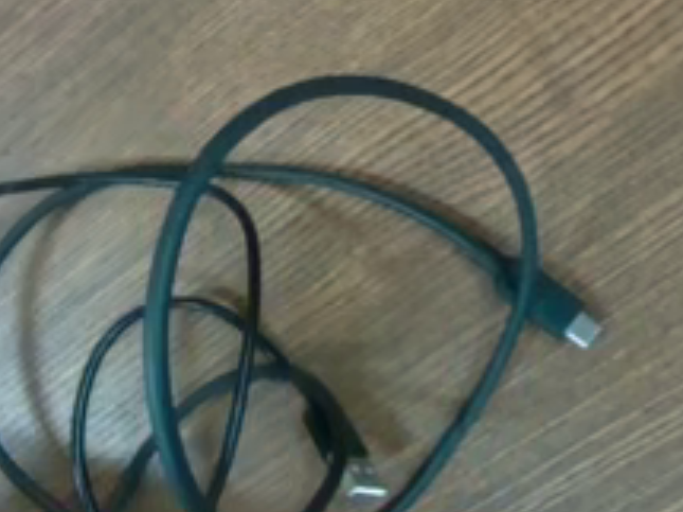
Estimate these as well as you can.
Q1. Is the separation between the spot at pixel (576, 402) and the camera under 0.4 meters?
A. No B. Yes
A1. B

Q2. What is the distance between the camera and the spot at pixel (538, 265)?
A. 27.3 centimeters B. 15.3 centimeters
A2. A

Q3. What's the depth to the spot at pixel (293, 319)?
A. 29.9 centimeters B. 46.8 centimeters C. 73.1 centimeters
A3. A

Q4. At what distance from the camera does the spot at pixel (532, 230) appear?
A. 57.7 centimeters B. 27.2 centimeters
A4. B

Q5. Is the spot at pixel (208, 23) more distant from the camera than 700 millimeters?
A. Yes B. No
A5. B

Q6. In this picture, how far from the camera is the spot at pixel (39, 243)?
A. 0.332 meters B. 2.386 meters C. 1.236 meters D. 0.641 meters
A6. A

